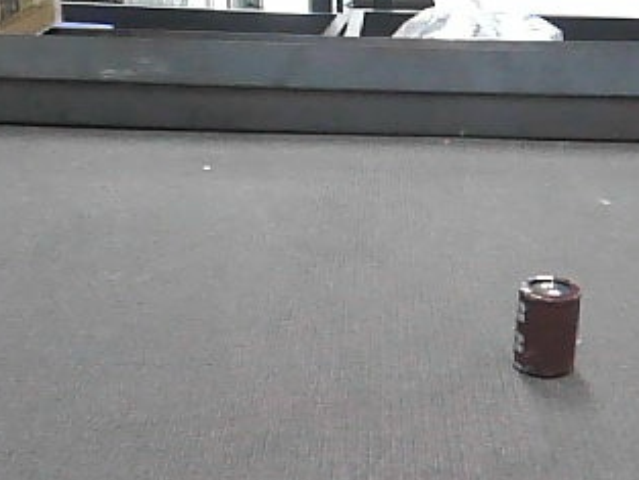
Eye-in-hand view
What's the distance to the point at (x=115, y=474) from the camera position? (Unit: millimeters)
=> 420 millimeters.
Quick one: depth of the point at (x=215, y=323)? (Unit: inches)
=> 22.0 inches.
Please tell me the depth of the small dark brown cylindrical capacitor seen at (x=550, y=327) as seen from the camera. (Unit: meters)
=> 0.478 meters.
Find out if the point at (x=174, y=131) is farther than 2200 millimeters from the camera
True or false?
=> False.
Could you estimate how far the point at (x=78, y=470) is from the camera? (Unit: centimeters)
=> 42.3 centimeters.
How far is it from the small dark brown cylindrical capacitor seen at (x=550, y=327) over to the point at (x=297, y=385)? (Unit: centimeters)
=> 12.7 centimeters.
